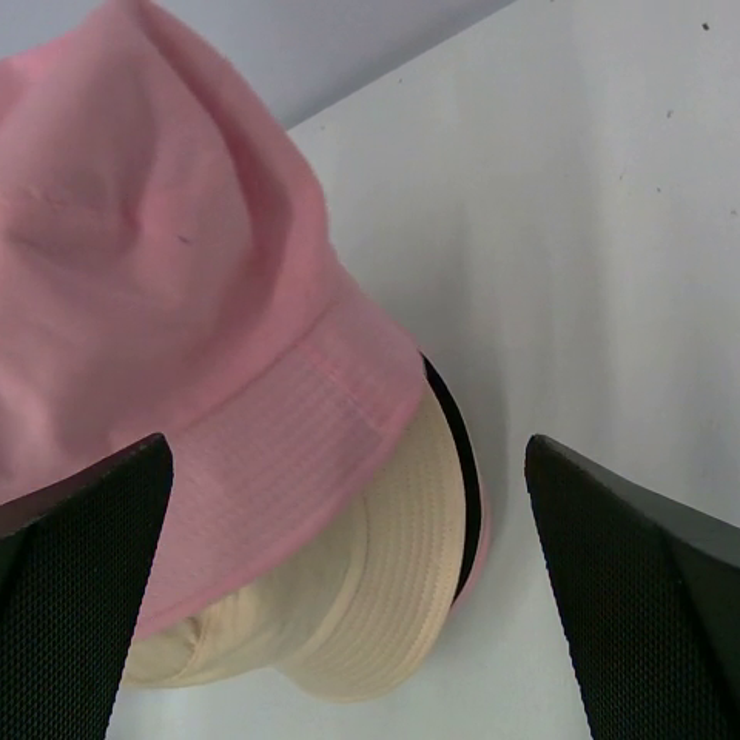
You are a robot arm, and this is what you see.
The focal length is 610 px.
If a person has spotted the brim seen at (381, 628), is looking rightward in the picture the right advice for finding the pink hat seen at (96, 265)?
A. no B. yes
A
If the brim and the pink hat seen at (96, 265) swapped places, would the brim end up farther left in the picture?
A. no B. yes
B
